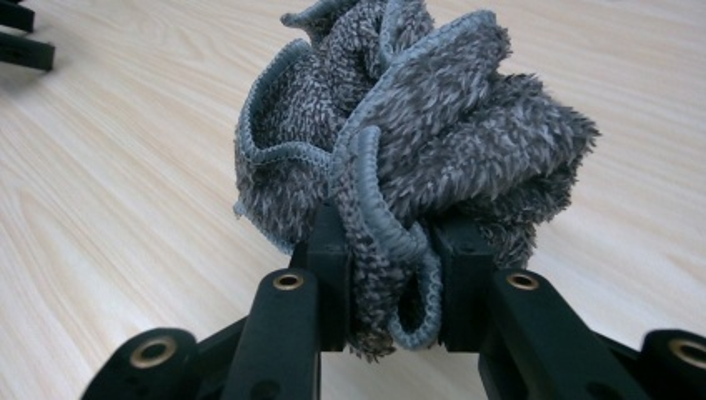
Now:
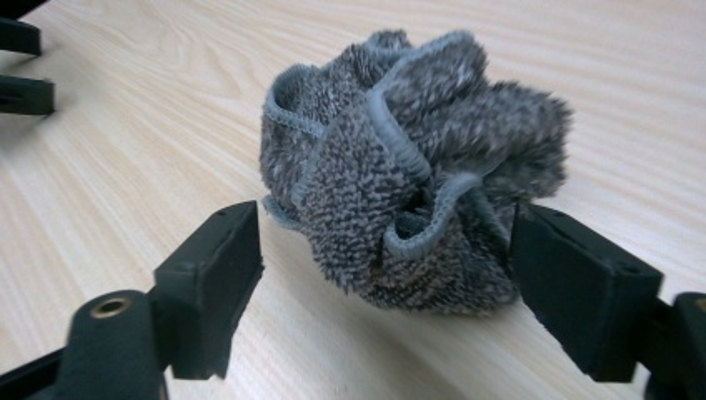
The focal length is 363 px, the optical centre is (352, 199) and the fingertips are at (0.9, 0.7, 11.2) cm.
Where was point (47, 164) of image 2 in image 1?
[52, 102]
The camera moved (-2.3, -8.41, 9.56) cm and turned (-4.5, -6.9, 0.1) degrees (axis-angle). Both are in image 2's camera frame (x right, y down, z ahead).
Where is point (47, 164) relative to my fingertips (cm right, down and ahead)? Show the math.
Match in image 1: (52, 102)
Lens distortion: small
With the camera's turn undone = (52, 102) rotated by (4.5, 6.9, -0.1) degrees = (113, 81)
Shift in y = 81 - 164 = -83 px
Pixels from centre = 81 - 199 = -118 px
Depth = (focal length * move down - pixels from centre * move ahead) / shift = (363 * (-8.41) - (-118) * 9.56) / (-83) = (-3052.83 - (-1128.08)) / (-83) = -1924.75 / (-83) = 23.2 cm
Right of the camera: about -19.7 cm
Down from the camera: about -2.3 cm
Offset = (right, down, depth) - fingertips = (-19.7, -2.3, 23.2) - (0.9, 0.7, 11.2) = (-20.6, -3.0, 12.0) cm
Would closing now pinch that exact spot? no
